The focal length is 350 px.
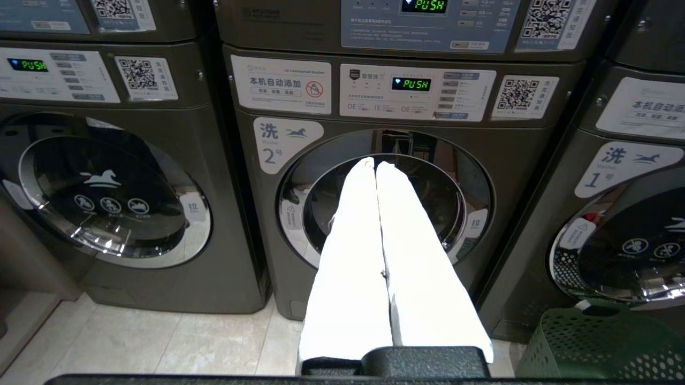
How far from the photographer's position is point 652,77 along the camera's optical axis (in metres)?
0.599

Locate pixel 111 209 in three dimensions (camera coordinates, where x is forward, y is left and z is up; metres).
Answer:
(0.965, 0.636, -0.038)

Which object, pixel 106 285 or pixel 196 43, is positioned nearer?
pixel 196 43

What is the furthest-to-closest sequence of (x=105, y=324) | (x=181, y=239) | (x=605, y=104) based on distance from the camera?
(x=105, y=324) > (x=181, y=239) > (x=605, y=104)

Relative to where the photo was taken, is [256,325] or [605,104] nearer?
[605,104]

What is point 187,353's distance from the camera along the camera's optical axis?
1211mm

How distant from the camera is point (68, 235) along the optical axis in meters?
1.033

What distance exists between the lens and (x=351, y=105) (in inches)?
26.87

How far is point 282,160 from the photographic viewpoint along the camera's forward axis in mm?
792

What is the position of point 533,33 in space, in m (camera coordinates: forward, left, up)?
(0.581, -0.318, 0.269)

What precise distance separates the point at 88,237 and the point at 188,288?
0.337 metres

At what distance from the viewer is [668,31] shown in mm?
554

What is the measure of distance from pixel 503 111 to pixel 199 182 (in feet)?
2.317

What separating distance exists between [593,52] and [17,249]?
5.459ft

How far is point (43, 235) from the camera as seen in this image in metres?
1.070

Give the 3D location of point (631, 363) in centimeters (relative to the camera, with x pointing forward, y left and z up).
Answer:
(108.7, -90.4, -52.6)

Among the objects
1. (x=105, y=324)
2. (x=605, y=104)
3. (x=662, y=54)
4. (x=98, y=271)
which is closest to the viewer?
(x=662, y=54)

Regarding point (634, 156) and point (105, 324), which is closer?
point (634, 156)

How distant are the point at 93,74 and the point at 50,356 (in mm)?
1081

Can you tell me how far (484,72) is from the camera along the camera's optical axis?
626 mm

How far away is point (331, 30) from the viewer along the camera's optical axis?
1.936 ft

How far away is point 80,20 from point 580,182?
3.374ft

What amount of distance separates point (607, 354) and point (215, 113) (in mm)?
1390
